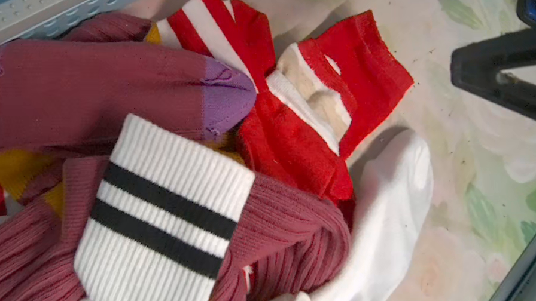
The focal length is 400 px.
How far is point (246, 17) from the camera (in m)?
0.306
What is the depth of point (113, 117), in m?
0.232
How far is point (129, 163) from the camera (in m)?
0.203
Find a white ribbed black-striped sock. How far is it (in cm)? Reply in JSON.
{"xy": [175, 191], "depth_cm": 19.8}
